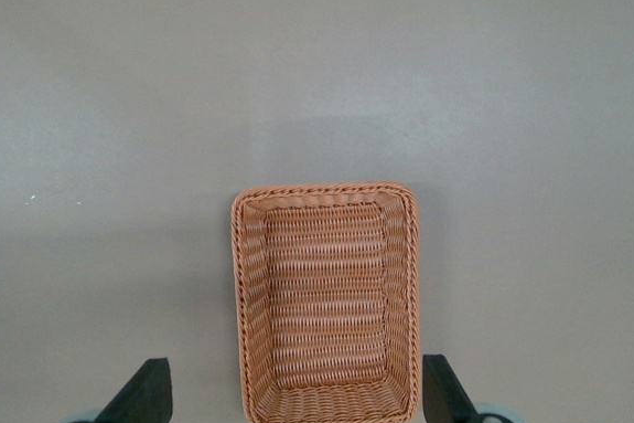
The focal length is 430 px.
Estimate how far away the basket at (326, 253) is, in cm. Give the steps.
True size: about 24.1 cm
Edges: (237, 311), (417, 303)
Size in pixels = sqrt((417 - 237)^2 + (311 - 303)^2) = 180 px
Depth = focal length * true size / size in pixels = 430 * 24.1 / 180 = 57.6 cm
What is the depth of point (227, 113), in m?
0.603
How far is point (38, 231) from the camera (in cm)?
61.7
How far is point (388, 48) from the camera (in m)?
0.594
